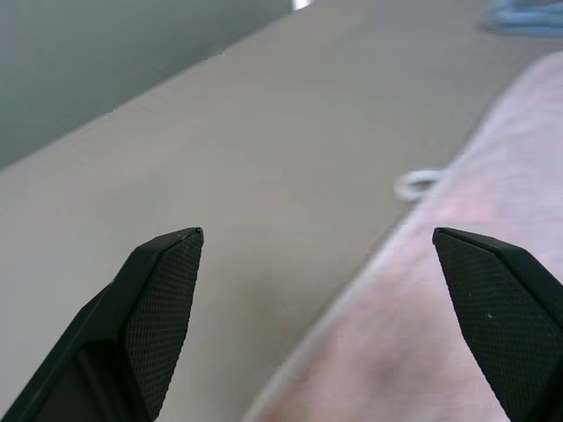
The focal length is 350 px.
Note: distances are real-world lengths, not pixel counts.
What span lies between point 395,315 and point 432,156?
0.437 feet

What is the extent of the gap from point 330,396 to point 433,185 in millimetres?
151

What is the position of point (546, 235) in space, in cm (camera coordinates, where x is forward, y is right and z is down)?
(18.9, 14.7, 1.3)

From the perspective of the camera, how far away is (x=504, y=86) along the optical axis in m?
0.31

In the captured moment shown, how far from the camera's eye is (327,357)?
16.7cm

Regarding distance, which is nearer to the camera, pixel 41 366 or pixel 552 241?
pixel 41 366

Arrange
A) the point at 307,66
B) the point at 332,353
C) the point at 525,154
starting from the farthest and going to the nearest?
the point at 307,66, the point at 525,154, the point at 332,353

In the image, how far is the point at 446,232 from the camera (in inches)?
3.94

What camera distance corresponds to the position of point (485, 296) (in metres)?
0.08

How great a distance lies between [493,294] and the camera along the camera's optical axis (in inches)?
3.00

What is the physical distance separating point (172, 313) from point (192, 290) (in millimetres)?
17

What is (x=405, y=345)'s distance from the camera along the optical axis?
0.16 m

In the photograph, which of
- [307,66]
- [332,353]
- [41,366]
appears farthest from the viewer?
[307,66]

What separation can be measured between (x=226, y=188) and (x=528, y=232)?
204 millimetres

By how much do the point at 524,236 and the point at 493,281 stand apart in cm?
14.5

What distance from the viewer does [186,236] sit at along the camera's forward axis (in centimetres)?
9.3

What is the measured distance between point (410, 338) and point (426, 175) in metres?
0.12

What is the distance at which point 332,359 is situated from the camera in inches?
6.53

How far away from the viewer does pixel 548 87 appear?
0.29 meters

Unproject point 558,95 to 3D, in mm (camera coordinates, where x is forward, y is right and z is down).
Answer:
(279, 226, -96)

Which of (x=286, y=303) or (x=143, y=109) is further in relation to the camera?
(x=143, y=109)

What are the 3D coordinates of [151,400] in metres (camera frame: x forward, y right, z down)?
(0.067, -0.026, 0.037)

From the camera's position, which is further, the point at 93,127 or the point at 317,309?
the point at 93,127
